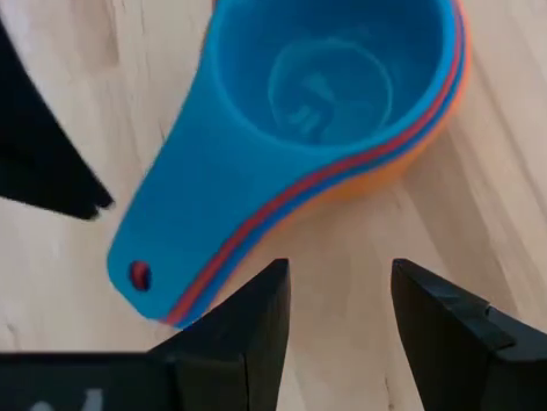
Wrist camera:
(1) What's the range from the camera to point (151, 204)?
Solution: 12.1 centimetres.
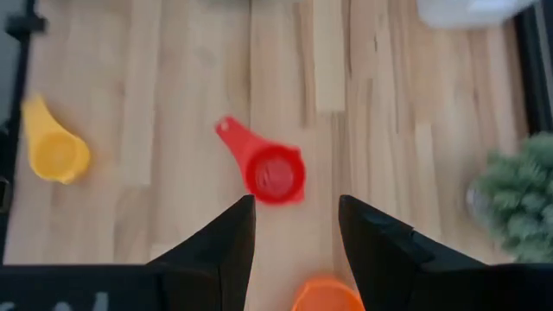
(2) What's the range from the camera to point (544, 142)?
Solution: 28.6 centimetres.
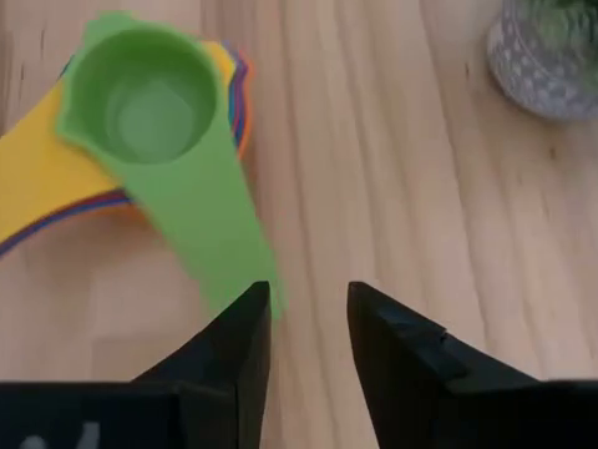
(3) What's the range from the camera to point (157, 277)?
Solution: 20.9 centimetres.
